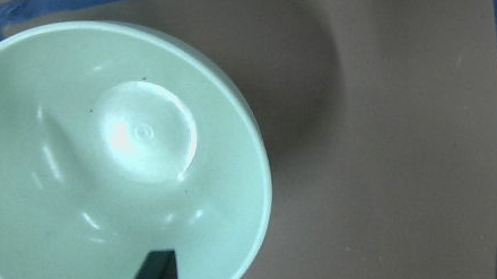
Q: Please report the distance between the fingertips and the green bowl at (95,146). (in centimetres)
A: Approx. 14.7 cm
